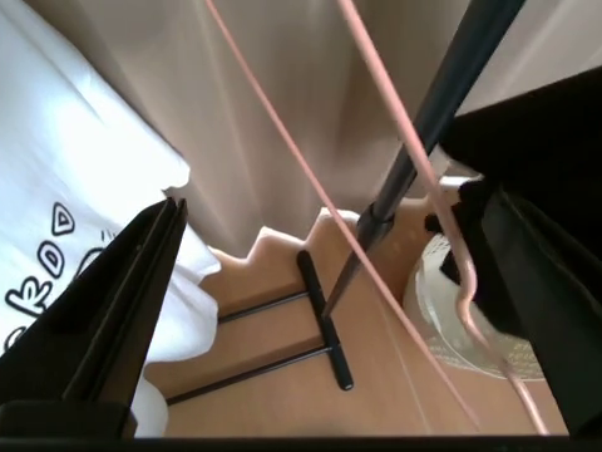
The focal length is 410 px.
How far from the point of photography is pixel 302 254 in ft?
4.119

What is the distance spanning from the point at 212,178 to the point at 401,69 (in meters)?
0.376

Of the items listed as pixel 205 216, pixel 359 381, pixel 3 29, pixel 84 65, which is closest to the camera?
pixel 3 29

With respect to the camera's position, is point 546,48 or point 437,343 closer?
point 546,48

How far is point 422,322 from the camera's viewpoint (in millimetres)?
1009

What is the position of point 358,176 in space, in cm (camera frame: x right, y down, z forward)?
(13.7, -12.1, 100.1)

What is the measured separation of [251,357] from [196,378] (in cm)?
16.2

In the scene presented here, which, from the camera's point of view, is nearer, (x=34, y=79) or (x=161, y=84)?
(x=34, y=79)

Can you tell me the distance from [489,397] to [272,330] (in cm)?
63.8

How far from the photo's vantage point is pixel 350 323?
1214 millimetres

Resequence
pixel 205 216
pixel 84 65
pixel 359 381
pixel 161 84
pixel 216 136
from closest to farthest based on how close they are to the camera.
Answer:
pixel 84 65, pixel 161 84, pixel 216 136, pixel 205 216, pixel 359 381

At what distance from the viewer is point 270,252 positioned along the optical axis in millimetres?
1286

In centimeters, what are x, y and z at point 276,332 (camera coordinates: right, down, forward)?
(-7.2, 30.7, 119.8)

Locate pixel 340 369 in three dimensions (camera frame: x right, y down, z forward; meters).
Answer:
(0.108, 0.396, 1.136)

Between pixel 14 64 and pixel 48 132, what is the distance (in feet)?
0.220

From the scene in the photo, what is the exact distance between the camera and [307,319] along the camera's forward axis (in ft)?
3.975

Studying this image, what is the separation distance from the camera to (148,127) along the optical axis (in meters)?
0.524

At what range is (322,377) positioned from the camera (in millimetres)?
1157

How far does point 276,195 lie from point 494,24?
832 mm

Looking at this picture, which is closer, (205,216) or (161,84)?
(161,84)

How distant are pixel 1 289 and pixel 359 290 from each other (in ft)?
3.347

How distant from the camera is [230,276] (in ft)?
4.114

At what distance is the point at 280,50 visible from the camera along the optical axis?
546mm
